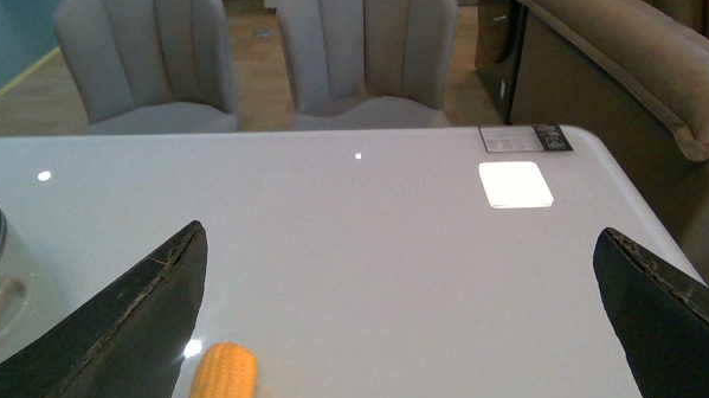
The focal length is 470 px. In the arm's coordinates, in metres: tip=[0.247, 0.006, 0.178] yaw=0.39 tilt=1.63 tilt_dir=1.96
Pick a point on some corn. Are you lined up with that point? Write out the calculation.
Corn: pixel (224, 376)
Going straight down, the gripper lands: below the image
Error right in the image ~ -0.128 m
Error up in the image ~ 0.173 m
Image right, in the arm's axes = (cos(yaw), sin(yaw)) = (cos(0.39), sin(0.39)) = (0.925, 0.380)
Image up, in the arm's axes = (-sin(yaw), cos(yaw)) = (-0.380, 0.925)
Move = error right * image right + error up * image up = -0.128 * (0.925, 0.380) + 0.173 * (-0.380, 0.925) = (-0.184, 0.111) m
New position = tip + move = (0.247, 0.006) + (-0.184, 0.111) = (0.063, 0.117) m
Length of the move = sqrt((-0.184)**2 + 0.111**2) = 0.215 m
Lined up (within 0.02 m)? 0.215 >= 0.02, so no
